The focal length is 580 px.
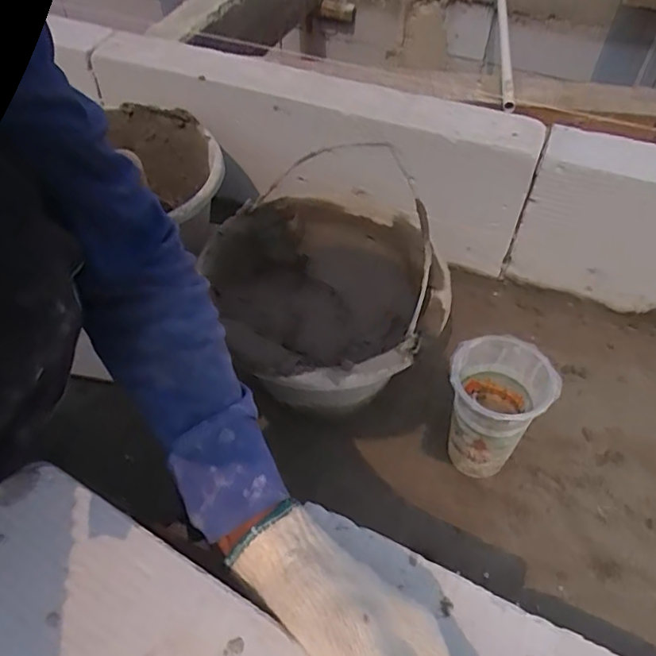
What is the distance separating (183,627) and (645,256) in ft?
2.016

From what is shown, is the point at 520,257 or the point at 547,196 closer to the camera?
the point at 547,196

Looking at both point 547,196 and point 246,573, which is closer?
point 246,573

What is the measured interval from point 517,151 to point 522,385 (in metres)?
0.255

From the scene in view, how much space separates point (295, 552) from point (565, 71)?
201.8 cm

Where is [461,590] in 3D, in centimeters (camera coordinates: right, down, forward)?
(9.4, 18.5, 40.5)

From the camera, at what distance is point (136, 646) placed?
12.08 inches

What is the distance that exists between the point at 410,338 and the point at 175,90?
0.502 metres

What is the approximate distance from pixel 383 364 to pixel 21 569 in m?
0.308

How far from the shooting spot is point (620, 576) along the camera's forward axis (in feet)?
1.827

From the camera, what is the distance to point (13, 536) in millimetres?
348

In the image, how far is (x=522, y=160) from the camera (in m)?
0.628

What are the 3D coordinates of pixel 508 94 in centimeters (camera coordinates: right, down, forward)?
(33.3, -42.9, 105.9)

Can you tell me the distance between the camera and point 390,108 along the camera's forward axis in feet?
2.238

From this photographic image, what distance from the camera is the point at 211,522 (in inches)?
14.18

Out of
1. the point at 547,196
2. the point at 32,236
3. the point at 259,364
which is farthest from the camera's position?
the point at 547,196

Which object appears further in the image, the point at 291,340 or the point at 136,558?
the point at 291,340

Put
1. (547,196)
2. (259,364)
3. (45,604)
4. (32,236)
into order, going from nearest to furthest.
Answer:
1. (32,236)
2. (45,604)
3. (259,364)
4. (547,196)

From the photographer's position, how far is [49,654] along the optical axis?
30.9cm

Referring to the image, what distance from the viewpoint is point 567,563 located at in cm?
56.2

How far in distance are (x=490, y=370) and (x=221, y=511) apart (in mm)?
329

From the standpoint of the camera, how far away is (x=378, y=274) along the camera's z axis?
626mm

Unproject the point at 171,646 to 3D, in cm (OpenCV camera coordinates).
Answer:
(-8.3, 16.9, 30.5)
